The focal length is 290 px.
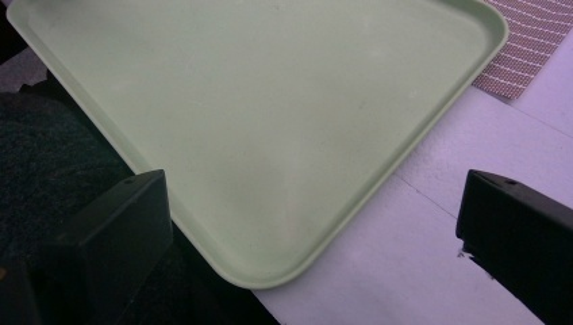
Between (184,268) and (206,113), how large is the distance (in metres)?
0.109

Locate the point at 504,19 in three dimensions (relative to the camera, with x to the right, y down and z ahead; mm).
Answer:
(160, -104, 213)

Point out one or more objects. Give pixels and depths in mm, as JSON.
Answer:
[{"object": "tray", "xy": [270, 136], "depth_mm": 202}, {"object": "pale table", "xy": [418, 270], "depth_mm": 158}]

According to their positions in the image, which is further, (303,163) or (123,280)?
(303,163)

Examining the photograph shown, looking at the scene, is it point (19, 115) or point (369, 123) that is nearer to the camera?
point (369, 123)

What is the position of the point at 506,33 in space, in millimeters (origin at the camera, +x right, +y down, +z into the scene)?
(158, -92, 209)

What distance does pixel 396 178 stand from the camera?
182mm

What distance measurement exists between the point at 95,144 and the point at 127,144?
0.083 ft

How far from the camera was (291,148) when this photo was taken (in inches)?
7.73

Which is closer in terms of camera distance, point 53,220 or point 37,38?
point 53,220

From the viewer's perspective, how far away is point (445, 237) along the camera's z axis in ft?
0.537

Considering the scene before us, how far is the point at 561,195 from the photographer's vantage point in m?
0.168

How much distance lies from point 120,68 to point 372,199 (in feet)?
0.747

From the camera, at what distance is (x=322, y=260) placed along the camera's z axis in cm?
16.4

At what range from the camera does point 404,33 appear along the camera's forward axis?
230 millimetres

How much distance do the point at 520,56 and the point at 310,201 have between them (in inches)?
7.43

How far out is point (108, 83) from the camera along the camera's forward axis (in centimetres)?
24.1

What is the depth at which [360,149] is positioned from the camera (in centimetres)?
19.1
